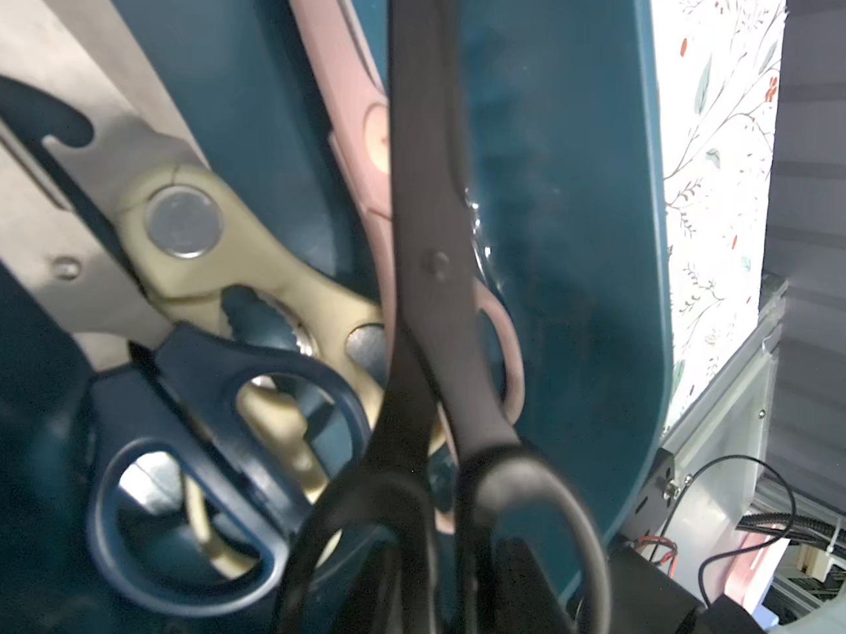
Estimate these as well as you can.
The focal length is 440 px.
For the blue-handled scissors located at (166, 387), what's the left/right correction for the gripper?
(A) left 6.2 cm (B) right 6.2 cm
(A)
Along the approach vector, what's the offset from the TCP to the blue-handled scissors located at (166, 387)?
1.8 cm
